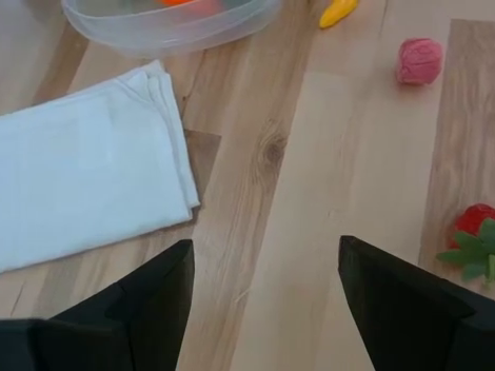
Operator: To slide the red toy strawberry at (493, 247) toward the centre of the photo, which side of it should you push on, left or right?
Robot: right
Operator: If you push the red toy strawberry at (493, 247) toward the centre of the photo, on which side of it are you, right or left?
Robot: right
Operator: Would the white cloth at (59, 178) be on the right or left hand side of a person facing the camera head-on?
Robot: right
